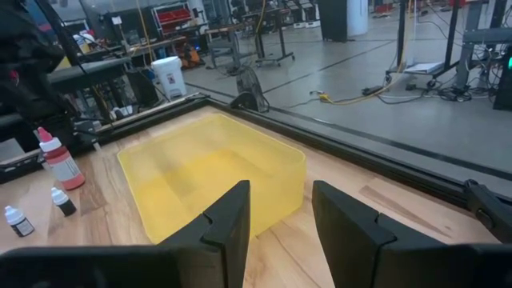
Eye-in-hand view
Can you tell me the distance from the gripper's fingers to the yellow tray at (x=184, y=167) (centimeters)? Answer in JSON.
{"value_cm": 38.3}
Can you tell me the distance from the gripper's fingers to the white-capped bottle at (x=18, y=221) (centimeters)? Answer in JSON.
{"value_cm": 44.3}
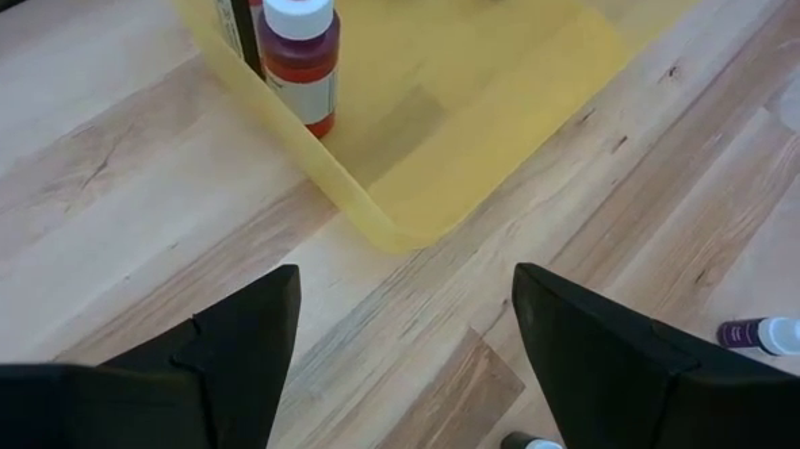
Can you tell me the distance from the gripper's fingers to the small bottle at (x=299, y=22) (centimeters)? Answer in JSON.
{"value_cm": 10.8}
